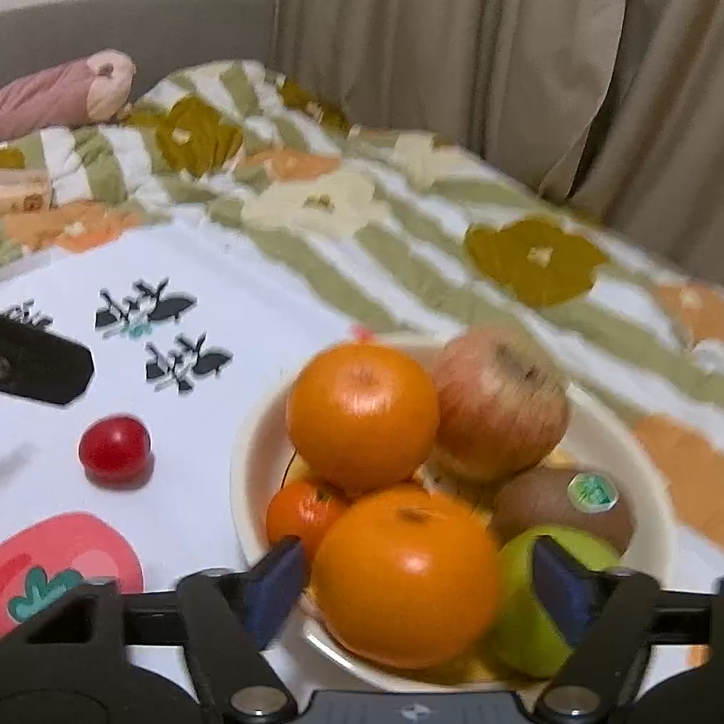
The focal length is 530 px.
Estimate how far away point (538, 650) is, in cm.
16.8
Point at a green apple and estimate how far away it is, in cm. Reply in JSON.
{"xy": [526, 640], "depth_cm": 16.9}
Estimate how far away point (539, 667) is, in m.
0.169
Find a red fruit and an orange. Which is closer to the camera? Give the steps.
Red fruit: pixel (113, 449), depth ≈ 20.9 cm
Orange: pixel (407, 578), depth ≈ 15.2 cm
Depths: 15.2 < 20.9
Answer: orange
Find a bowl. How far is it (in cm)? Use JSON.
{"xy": [597, 440], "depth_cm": 27.1}
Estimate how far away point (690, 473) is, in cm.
56.3
